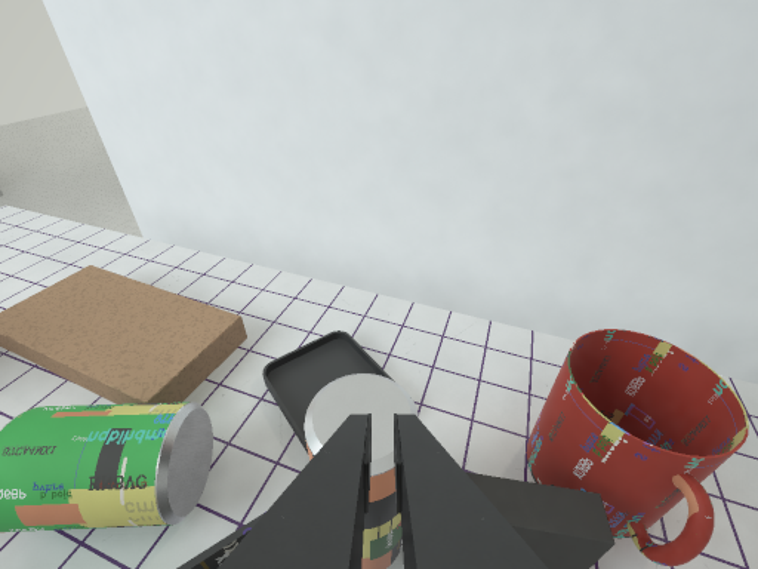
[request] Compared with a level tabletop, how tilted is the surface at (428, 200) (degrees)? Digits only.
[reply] 90
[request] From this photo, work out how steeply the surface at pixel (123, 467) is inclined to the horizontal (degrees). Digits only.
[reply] 33
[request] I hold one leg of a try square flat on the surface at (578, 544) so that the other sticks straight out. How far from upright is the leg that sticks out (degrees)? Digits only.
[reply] 89
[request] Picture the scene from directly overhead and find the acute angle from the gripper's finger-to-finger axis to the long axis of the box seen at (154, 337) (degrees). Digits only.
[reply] 23
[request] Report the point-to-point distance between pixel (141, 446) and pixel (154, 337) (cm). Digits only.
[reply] 15
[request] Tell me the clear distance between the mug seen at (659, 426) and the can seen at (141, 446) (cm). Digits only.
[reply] 24
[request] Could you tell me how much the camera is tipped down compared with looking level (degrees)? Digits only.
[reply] 37
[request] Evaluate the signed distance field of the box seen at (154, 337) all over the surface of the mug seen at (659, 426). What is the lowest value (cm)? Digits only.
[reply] 28
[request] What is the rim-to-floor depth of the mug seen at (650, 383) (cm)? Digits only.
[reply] 10
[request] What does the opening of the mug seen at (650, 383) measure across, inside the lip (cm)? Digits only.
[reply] 9
